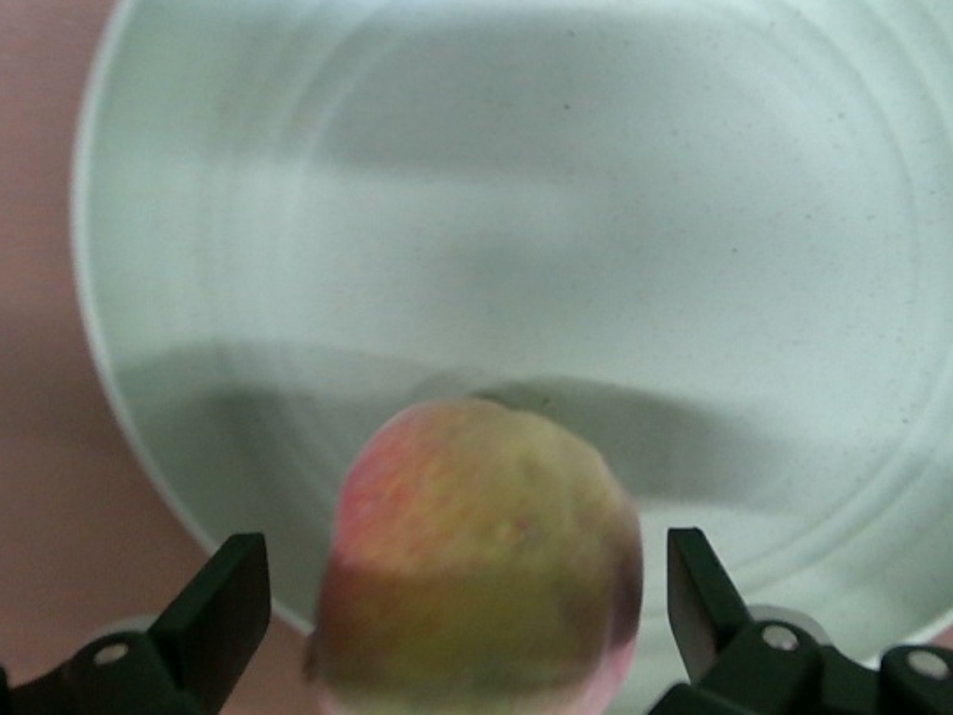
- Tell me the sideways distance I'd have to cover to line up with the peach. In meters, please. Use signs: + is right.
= +0.004
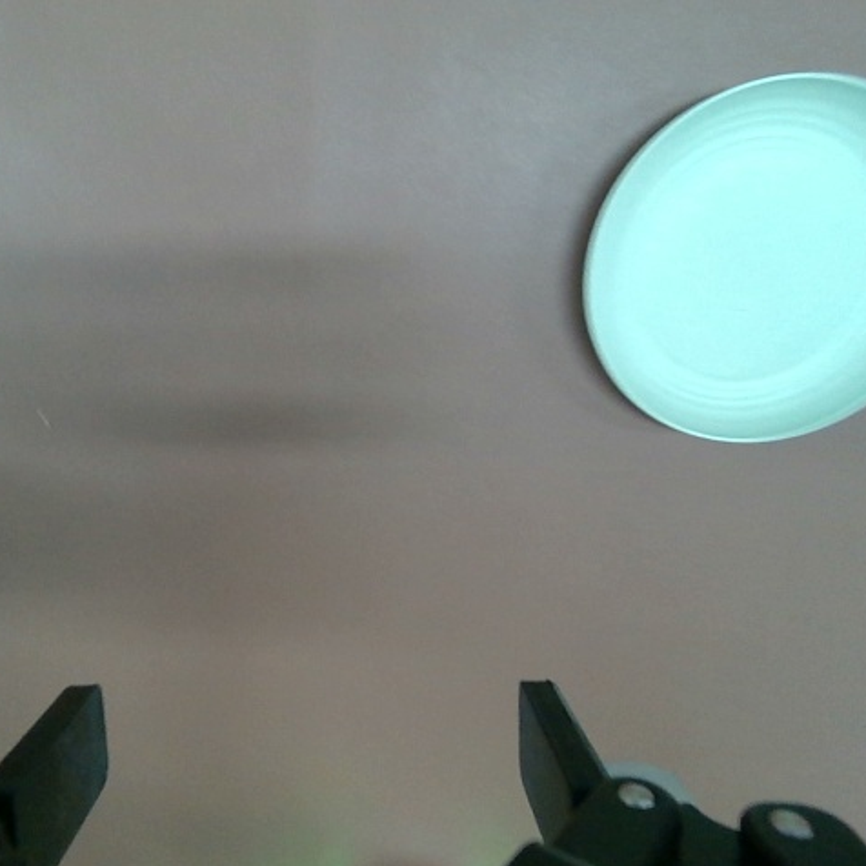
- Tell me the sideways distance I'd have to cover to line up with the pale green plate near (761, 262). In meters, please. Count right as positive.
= +0.276
